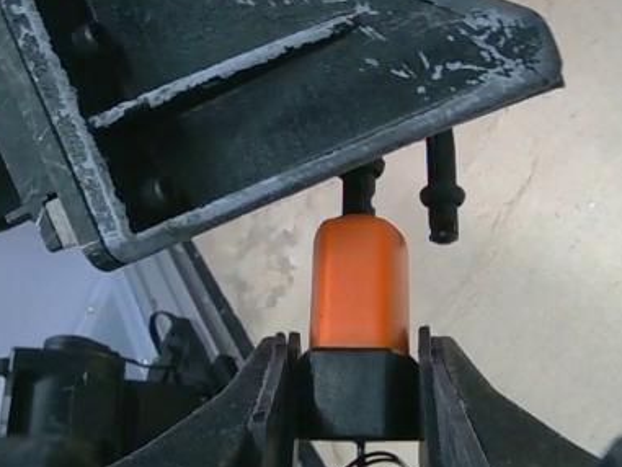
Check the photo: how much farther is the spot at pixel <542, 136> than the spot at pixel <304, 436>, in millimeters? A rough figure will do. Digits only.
220
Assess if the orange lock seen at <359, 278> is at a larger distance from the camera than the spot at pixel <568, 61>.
Nope
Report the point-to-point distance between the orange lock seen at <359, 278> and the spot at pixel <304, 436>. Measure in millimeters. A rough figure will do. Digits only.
30
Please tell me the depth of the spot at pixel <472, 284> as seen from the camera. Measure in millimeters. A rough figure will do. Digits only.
364
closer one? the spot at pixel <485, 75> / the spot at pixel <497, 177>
spot at pixel <485, 75>
